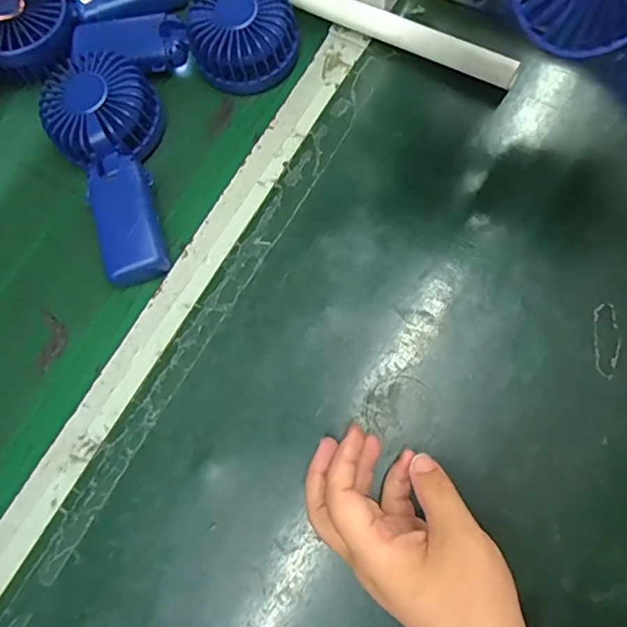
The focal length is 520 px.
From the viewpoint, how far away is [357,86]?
0.41 m

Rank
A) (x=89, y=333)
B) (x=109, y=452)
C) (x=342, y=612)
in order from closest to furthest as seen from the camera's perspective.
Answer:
(x=342, y=612) < (x=109, y=452) < (x=89, y=333)

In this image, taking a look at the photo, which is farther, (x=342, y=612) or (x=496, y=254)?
(x=496, y=254)

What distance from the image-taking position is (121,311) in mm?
381

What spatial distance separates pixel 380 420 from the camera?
0.34 metres

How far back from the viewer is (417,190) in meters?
0.39

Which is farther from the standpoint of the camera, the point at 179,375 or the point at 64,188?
the point at 64,188

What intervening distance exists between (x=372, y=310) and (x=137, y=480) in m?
0.19

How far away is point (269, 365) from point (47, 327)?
17.0cm

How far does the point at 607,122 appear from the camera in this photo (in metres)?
0.39

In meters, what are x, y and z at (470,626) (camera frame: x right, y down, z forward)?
(0.072, 0.145, 0.240)

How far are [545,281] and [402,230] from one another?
10.5 cm

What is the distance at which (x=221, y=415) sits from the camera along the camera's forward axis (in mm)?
343

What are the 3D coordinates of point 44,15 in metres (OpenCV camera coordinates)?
(-0.217, -0.240, 0.418)

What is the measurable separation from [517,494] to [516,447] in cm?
2.9

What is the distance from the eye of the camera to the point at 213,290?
36.7 centimetres

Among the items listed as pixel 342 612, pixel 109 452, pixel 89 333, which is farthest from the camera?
pixel 89 333

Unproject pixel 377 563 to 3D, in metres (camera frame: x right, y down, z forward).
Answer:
(0.031, 0.123, 0.256)

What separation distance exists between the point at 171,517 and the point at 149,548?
0.86 inches

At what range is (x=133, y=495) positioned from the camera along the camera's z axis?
329mm

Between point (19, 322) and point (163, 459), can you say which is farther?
point (19, 322)

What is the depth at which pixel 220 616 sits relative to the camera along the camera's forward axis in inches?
12.21

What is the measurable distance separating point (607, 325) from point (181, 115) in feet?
1.19
